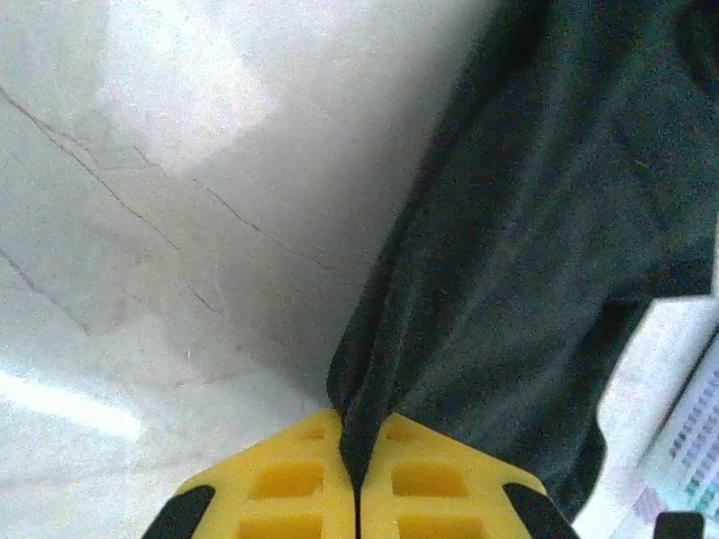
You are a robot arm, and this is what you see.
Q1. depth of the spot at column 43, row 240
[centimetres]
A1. 8.8 centimetres.

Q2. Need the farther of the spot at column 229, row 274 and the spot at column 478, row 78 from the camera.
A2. The spot at column 478, row 78.

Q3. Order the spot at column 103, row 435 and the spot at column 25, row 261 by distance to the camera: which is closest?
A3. The spot at column 25, row 261.

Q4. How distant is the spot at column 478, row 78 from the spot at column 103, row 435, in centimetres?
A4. 14.7 centimetres.

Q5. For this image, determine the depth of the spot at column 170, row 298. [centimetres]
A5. 10.8 centimetres.

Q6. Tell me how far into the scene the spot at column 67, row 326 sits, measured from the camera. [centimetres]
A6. 9.7 centimetres.

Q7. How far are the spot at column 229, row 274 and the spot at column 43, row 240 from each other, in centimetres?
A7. 4.1 centimetres.

